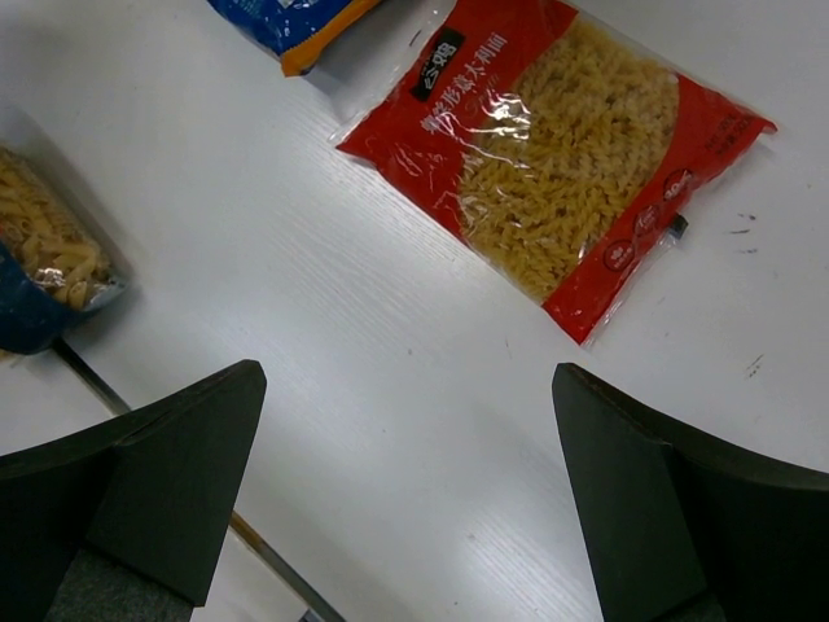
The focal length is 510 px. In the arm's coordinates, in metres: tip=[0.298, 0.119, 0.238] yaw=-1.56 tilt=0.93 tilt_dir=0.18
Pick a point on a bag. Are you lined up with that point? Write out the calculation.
Bag: at (553, 145)
Where the gripper would land if it went straight down: (487, 346)
Error right in the image ≈ 0.046 m
Error up in the image ≈ 0.128 m
Image right, in the arm's axes = (cos(yaw), sin(yaw)) = (cos(-1.56), sin(-1.56)) = (0.011, -1.000)
Image up, in the arm's axes = (-sin(yaw), cos(yaw)) = (1.000, 0.011)
Move = error right · image right + error up · image up = 0.046 · (0.011, -1.000) + 0.128 · (1.000, 0.011) = (0.129, -0.045) m
Target = tip + move = (0.298, 0.119) + (0.129, -0.045) = (0.427, 0.074) m
Distance to move = √(0.129² + (-0.045)²) = 0.137 m
Lined up (within 0.02 m)? 0.137 ≥ 0.02, so no
